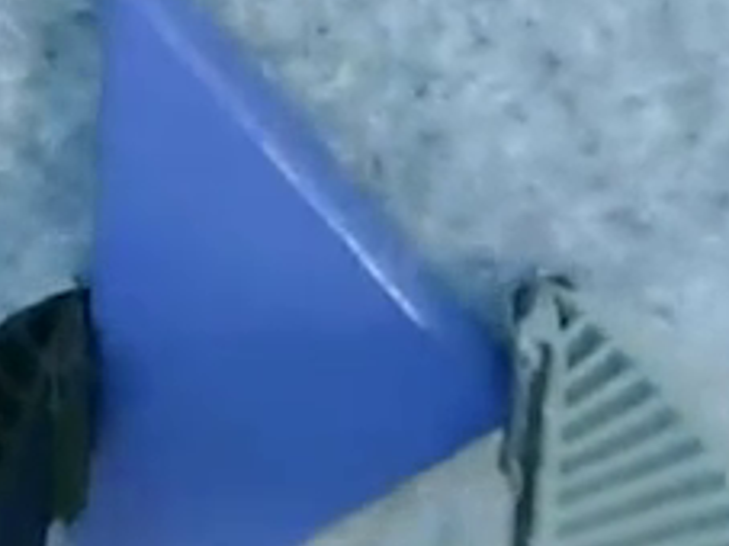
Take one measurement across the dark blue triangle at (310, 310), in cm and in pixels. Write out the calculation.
Actual size ≈ 3.1 cm
Edges: (90, 304), (482, 316)
Size in pixels = √((482 - 90)² + (316 - 304)²) = 392 px
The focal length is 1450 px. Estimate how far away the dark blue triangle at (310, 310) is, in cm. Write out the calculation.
Depth = focal length · actual size / size in pixels = 1450 · 3.1 / 392 = 11.5 cm
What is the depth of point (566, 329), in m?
0.108
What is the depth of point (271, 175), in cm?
10.7
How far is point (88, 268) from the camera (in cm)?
11.5
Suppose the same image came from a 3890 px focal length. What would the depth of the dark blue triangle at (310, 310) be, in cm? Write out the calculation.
Depth = focal length · actual size / size in pixels = 3890 · 3.1 / 392 = 30.8 cm
